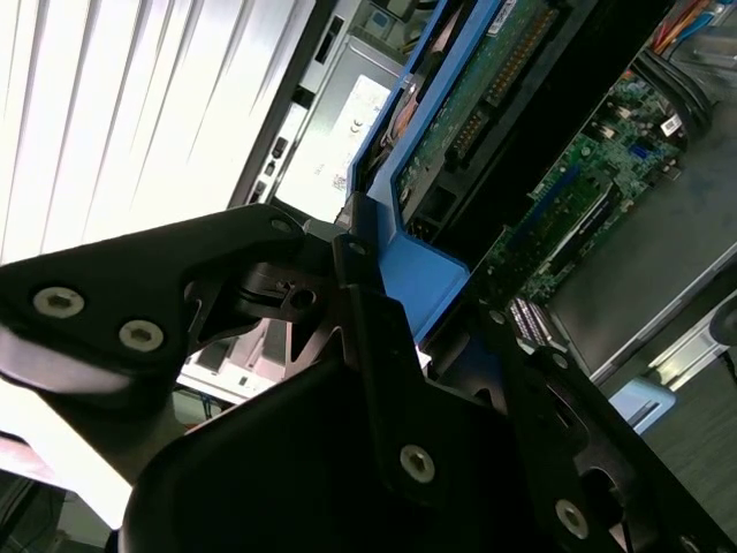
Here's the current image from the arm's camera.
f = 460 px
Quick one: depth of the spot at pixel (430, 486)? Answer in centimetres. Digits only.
6.4
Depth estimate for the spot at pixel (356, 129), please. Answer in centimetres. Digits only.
29.7
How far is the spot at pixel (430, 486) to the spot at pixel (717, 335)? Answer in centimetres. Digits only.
67.6
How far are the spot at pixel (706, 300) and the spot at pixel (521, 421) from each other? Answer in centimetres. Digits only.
34.8
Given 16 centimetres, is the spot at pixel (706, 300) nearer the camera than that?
no
